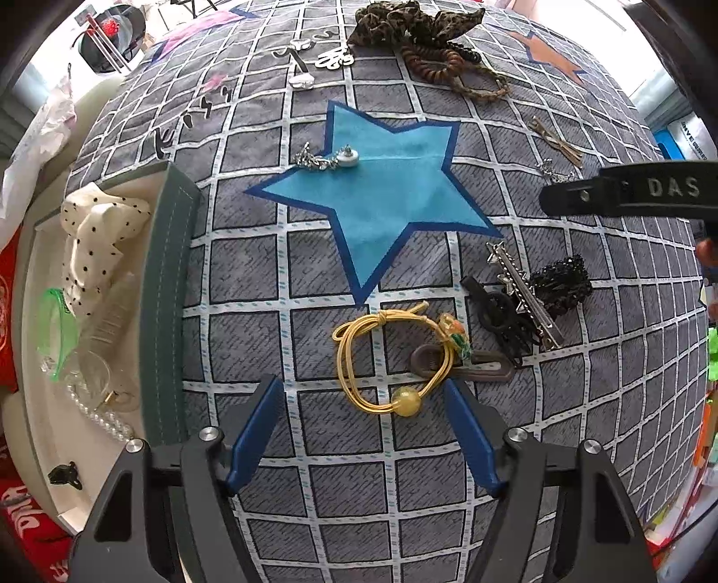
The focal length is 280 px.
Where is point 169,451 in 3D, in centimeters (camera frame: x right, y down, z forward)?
(-6.3, 4.7, 6.5)

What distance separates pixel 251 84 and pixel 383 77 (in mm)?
102

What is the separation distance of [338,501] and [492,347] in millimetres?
112

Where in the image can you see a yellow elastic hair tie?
(386,355)

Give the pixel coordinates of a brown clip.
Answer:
(466, 361)

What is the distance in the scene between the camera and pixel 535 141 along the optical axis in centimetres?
14.9

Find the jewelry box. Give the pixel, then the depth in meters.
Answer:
(164, 288), 0.111 meters

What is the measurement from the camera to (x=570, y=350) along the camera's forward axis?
0.424ft

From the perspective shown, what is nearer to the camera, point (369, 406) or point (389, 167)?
point (369, 406)

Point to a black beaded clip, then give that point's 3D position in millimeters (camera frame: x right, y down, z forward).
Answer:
[561,280], at (113, -15, 127)

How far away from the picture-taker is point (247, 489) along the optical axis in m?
0.117

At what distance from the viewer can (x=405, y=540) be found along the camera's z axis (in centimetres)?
11.5

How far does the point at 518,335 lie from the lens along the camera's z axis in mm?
125

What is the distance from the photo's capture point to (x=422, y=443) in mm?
122

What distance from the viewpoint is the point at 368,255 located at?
0.441 ft

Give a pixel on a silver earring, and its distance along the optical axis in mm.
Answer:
(331,163), 139 mm

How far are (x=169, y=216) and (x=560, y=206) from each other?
0.665ft

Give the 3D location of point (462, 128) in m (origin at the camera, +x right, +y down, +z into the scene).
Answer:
(0.066, -0.117, 0.146)

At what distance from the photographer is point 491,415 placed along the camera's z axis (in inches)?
3.31

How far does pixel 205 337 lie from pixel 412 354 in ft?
0.339
